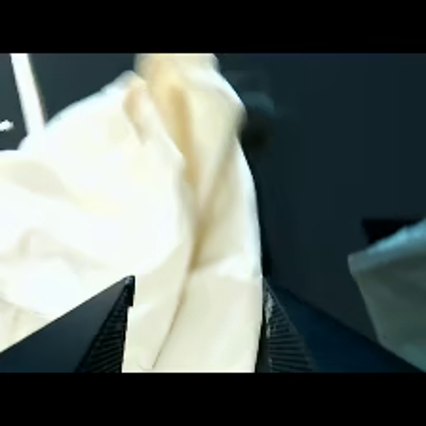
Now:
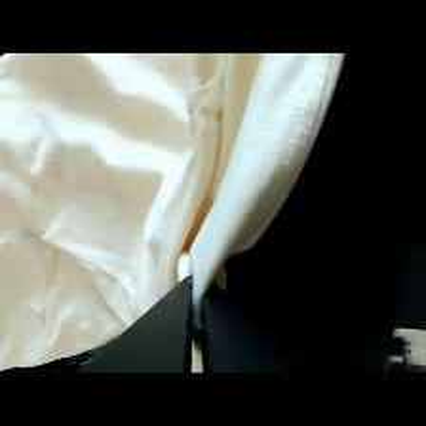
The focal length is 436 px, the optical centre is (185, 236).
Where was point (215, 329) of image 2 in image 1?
on the gripper
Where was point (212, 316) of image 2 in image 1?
on the gripper
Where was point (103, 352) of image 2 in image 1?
on the gripper
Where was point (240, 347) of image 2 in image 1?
on the gripper
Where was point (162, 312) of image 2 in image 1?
on the gripper
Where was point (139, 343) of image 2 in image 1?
on the gripper
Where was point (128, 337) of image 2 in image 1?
on the gripper
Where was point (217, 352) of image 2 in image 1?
on the gripper
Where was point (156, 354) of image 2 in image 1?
on the gripper
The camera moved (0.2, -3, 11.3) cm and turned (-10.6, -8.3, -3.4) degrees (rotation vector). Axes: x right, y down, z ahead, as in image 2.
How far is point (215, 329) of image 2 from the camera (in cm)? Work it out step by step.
Same point in image 1: it moves with the camera, so can't triangulate
Depth ≈ 12.0 cm
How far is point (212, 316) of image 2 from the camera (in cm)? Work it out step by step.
Same point in image 1: it moves with the camera, so can't triangulate
Depth ≈ 12.9 cm
